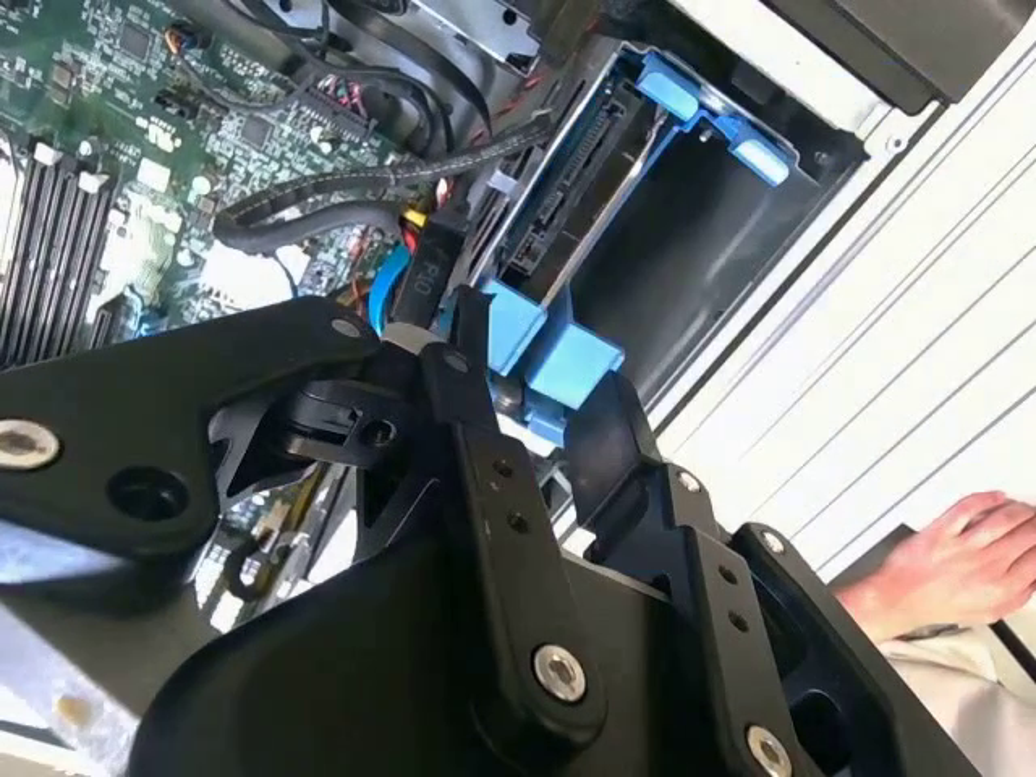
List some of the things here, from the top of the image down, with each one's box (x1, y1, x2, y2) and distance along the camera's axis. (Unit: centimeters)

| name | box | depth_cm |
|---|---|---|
| green circuit board | [0, 0, 401, 337] | 29.5 |
| black sleeved cable | [222, 0, 455, 155] | 30.1 |
| black sleeved cable | [172, 50, 316, 115] | 29.1 |
| black sleeved cable | [214, 113, 554, 240] | 15.9 |

